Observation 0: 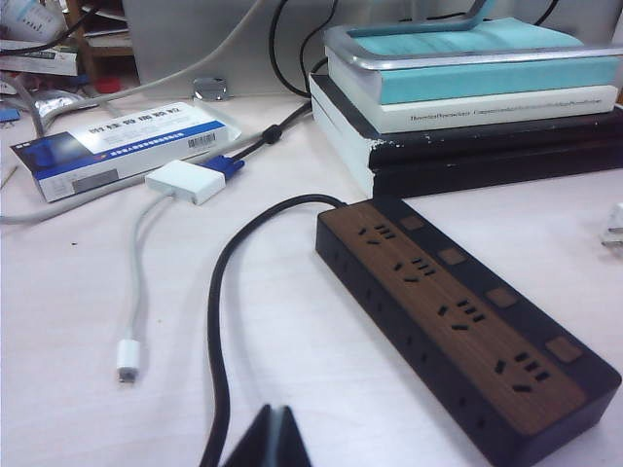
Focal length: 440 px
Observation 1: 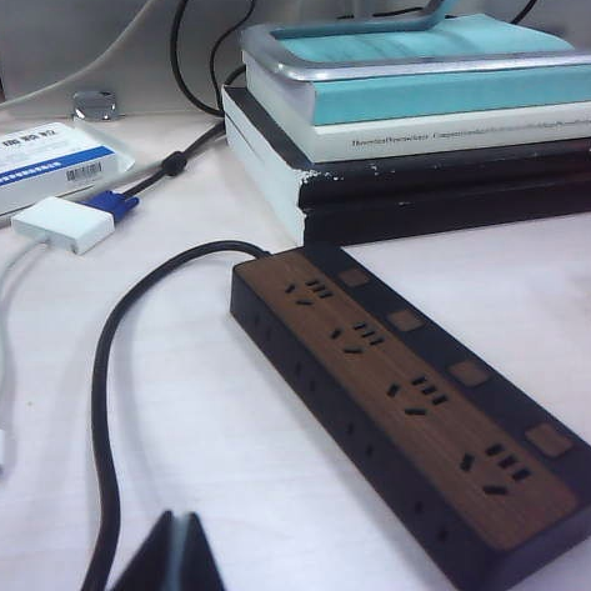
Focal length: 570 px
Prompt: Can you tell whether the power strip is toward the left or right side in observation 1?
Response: right

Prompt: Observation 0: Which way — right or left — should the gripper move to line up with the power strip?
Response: right

